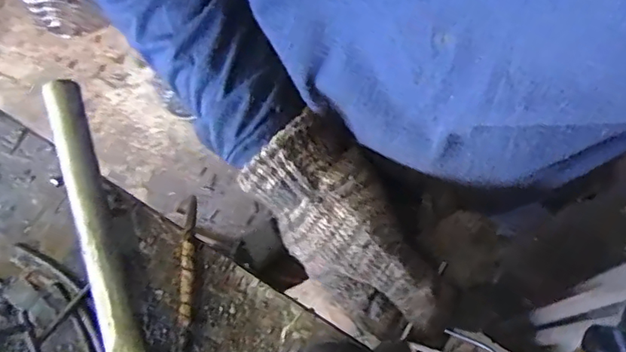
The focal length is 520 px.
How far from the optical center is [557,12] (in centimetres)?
21.9

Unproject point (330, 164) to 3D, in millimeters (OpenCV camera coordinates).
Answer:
(11, -6, 315)

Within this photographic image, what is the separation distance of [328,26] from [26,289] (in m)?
0.28

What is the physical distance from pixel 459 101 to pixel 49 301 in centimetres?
30.4

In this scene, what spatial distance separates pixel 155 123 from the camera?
136.1 cm

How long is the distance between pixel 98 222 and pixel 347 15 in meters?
0.22

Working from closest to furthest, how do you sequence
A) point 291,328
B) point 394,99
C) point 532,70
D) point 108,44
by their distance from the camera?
point 532,70
point 394,99
point 291,328
point 108,44

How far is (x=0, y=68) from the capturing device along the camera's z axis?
144.0 cm

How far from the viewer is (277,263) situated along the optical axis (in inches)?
45.71

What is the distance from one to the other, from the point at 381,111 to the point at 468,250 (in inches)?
3.94

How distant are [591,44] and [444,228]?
0.14 metres

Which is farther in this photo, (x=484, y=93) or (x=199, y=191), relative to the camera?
(x=199, y=191)

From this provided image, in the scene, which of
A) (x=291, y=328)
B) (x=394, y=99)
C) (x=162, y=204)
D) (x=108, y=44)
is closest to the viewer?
(x=394, y=99)

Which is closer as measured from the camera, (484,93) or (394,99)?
(484,93)

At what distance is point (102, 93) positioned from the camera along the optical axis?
54.99 inches

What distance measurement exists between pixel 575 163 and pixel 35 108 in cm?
145.6

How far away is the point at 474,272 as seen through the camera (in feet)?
0.99

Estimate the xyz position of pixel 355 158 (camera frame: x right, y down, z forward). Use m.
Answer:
(0.027, -0.010, 0.325)

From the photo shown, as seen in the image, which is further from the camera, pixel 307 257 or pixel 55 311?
pixel 55 311

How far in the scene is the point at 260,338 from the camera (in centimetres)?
36.3

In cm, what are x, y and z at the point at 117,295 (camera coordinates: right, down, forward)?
(-12.8, 8.0, 35.1)

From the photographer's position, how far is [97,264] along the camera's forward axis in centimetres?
35.4

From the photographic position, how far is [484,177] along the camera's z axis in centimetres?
29.9
